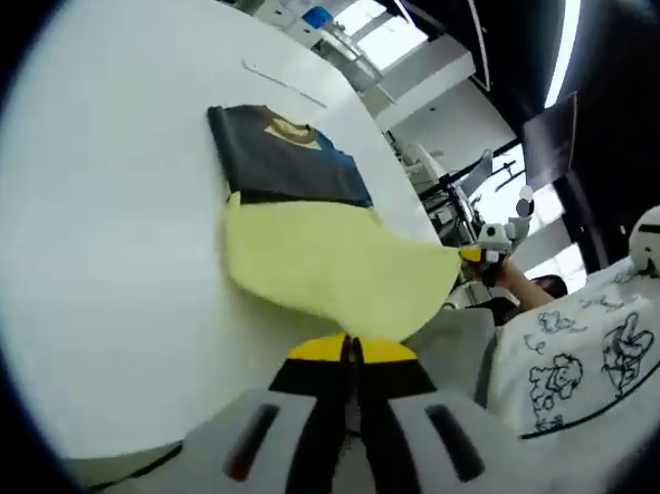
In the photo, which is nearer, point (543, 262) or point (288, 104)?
point (288, 104)

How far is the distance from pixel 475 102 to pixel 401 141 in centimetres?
204.3

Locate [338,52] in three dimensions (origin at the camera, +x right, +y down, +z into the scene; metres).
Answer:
(0.056, -2.500, 2.282)

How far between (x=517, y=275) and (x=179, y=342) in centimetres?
62.0

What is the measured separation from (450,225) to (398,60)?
14.761ft

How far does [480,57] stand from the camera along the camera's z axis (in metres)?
2.644

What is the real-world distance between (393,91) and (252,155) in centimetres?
461.0

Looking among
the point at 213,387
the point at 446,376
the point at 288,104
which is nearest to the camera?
the point at 213,387

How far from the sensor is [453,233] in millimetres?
2156

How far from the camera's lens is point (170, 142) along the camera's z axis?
21.1 centimetres

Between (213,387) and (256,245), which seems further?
(256,245)

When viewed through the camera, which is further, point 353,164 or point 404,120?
point 404,120

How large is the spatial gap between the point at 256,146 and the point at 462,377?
427 mm

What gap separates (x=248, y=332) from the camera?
204 mm

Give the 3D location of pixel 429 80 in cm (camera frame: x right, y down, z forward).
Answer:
(179.6, -310.8, 330.1)

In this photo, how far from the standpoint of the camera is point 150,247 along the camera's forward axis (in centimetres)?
16.4

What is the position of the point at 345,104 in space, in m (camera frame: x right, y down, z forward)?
(0.051, -0.550, 0.790)

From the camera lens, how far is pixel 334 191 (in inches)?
16.15

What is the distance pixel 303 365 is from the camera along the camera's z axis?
0.286 feet

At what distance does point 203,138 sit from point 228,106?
0.345ft

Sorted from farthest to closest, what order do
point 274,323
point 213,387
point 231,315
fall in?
point 274,323 > point 231,315 > point 213,387

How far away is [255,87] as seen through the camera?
1.276ft

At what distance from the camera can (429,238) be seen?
0.771 m
